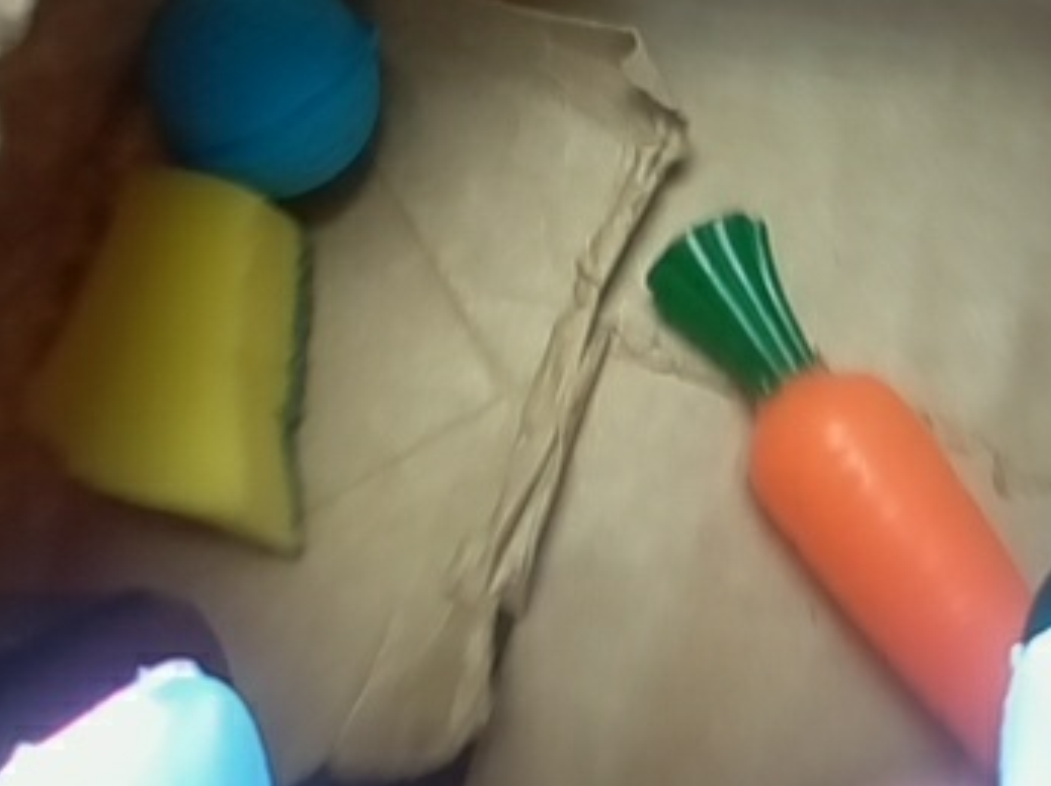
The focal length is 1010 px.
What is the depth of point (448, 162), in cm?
19.7
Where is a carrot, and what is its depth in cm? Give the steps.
Pixel: (855, 484)
Edges: (787, 541), (927, 429)
Apparent size = sqrt((927 - 787)^2 + (541 - 429)^2) = 179 px
Actual size ≈ 3.0 cm
Distance = focal length * actual size / apparent size = 1010 * 3.0 / 179 = 16.9 cm
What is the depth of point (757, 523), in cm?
17.9
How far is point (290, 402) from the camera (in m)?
0.181
